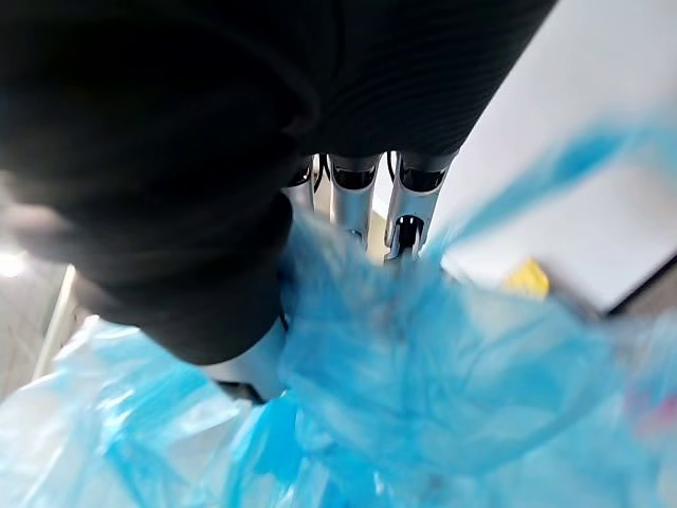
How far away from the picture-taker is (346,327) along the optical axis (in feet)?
0.43

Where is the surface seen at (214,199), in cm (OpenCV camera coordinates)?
(-1.9, -1.1, 5.3)

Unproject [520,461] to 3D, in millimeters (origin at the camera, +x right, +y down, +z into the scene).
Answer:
(77, 79, 129)

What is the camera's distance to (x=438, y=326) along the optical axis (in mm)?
143

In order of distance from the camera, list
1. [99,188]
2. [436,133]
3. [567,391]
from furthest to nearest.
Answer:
[567,391] > [436,133] > [99,188]

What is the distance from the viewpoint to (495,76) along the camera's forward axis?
66 mm

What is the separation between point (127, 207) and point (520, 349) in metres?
0.17

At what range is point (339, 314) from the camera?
128 mm

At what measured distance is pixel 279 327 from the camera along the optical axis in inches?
4.47

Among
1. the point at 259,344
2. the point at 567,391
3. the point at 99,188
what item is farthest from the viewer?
the point at 567,391

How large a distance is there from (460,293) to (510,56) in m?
0.11

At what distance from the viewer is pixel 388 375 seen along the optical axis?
0.441ft

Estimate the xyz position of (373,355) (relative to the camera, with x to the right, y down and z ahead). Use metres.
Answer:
(0.019, 0.037, 0.135)

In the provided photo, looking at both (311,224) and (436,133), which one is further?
(311,224)

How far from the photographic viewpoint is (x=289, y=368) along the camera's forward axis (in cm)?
12.4

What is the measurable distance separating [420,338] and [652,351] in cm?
15.8

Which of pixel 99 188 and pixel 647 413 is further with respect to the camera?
pixel 647 413

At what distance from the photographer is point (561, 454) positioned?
0.422 feet

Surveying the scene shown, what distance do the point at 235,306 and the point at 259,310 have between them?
12 mm

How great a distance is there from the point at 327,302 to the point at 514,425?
9.4cm

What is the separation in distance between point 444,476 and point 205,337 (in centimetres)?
11.2

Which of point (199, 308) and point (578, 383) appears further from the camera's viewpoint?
point (578, 383)

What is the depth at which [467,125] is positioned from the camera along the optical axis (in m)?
0.08
